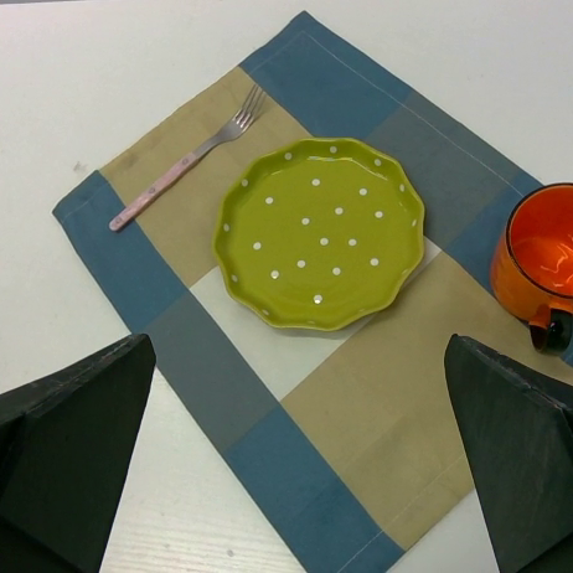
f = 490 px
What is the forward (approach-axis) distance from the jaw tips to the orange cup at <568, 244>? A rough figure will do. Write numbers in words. Twenty centimetres
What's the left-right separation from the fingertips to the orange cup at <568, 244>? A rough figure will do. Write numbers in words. Twenty-three centimetres right
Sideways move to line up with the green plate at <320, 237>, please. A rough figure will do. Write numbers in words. Two centimetres right
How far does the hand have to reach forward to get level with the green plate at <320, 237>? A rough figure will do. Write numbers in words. Twenty-four centimetres
